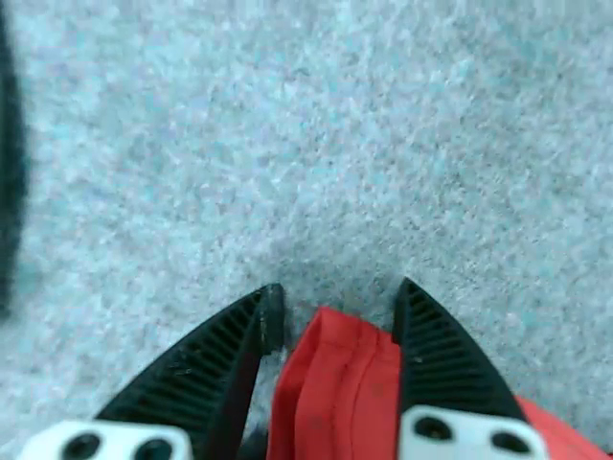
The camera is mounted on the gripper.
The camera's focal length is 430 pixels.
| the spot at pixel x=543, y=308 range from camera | 14.5 cm. |
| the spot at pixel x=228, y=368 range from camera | 9.7 cm. |
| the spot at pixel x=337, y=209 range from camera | 12.6 cm. |
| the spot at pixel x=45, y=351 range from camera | 12.2 cm. |
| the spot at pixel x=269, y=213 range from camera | 12.3 cm. |
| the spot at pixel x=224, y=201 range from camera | 12.0 cm. |
